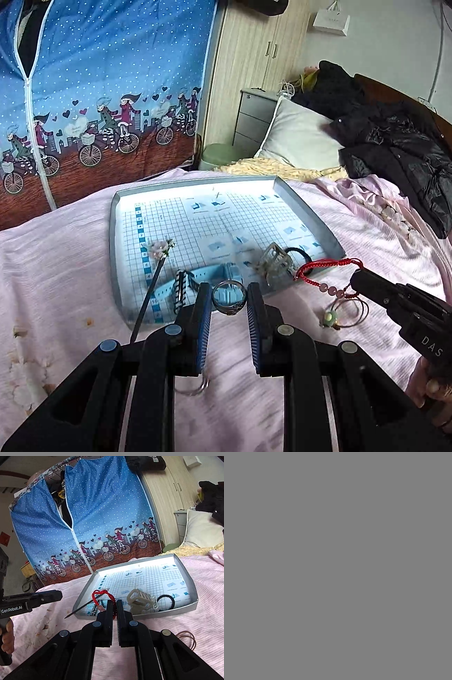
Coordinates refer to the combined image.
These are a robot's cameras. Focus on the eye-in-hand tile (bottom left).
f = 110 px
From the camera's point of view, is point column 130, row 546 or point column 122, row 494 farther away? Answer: point column 130, row 546
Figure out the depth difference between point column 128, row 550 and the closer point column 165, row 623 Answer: 32.5 inches
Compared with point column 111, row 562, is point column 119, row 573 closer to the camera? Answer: yes
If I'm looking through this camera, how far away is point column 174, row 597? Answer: 9.3 inches
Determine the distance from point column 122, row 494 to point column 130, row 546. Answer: 20.2 inches
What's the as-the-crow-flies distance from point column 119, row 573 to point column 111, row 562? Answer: 24.7 inches
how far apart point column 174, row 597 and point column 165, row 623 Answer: 3.2 inches
